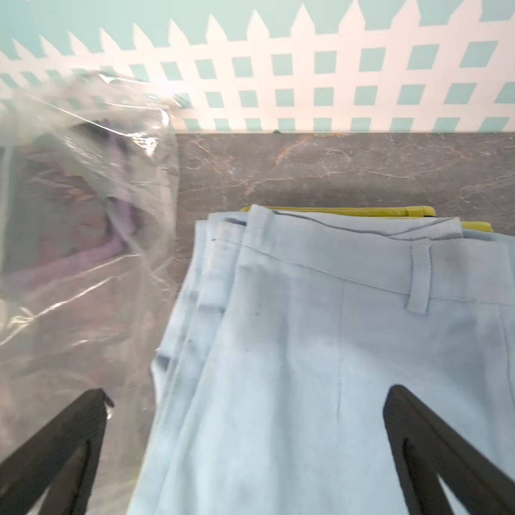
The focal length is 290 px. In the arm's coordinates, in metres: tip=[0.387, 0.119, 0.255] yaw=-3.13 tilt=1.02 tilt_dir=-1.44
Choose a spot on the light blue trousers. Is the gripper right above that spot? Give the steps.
Light blue trousers: pixel (326, 308)
Going straight down, the gripper lands at: (280, 425)
Gap right in the picture ≈ 0.041 m
Gap up in the picture ≈ 0.074 m
Picture right, in the arm's axes = (cos(yaw), sin(yaw)) = (cos(-3.13), sin(-3.13)) = (-1.000, -0.012)
Picture up, in the arm's axes = (-sin(yaw), cos(yaw)) = (0.012, -1.000)
Move = gap right · picture right + gap up · picture up = 0.041 · (-1.000, -0.012) + 0.074 · (0.012, -1.000) = (-0.040, -0.074) m
New position = tip + move = (0.387, 0.119) + (-0.040, -0.074) = (0.347, 0.045) m
Distance to move = √((-0.040)² + (-0.074)²) = 0.084 m
Lined up (within 0.02 m)? 0.084 ≥ 0.02, so no
